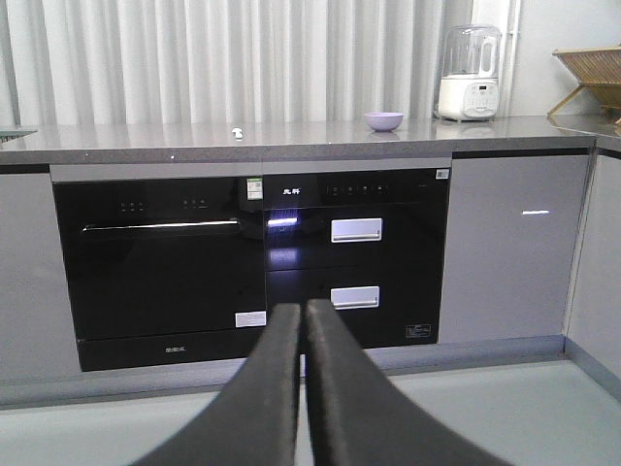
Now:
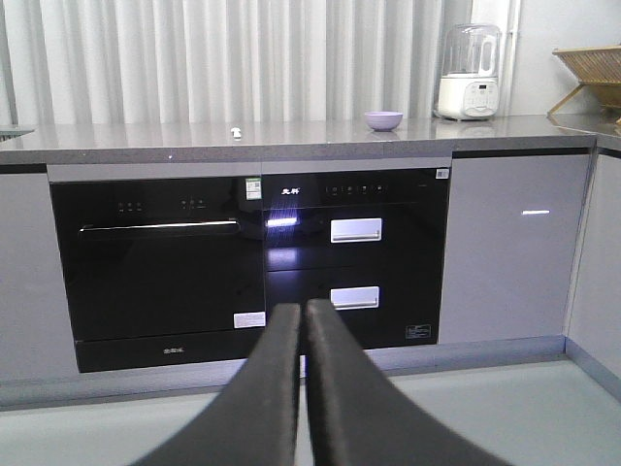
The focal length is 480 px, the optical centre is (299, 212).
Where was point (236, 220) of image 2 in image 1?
[237, 220]
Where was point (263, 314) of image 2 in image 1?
[264, 313]
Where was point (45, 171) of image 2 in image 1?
[47, 171]
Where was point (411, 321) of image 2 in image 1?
[411, 321]
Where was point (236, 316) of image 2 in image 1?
[237, 315]
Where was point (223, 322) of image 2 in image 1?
[224, 322]
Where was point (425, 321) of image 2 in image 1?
[425, 321]
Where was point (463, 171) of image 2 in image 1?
[463, 171]
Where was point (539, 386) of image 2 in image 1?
[538, 386]
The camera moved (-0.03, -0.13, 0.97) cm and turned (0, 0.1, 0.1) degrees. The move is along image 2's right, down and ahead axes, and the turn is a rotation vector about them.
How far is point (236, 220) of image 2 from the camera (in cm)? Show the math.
Same point in image 1: (237, 220)
Lens distortion: small
Without the rotation = (237, 220) rotated by (0, -0.1, -0.1) degrees = (236, 220)
Disparity in x = 236 - 236 = 0 px, too small to triangulate
Estimated depth ≈ 143.9 cm
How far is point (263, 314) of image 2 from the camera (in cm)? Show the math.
Same point in image 1: (264, 313)
Lens distortion: small
Without the rotation = (264, 313) rotated by (0, -0.1, -0.1) degrees = (263, 313)
Disparity in y = 313 - 314 = -1 px, too small to triangulate
Estimated depth ≈ 154.0 cm
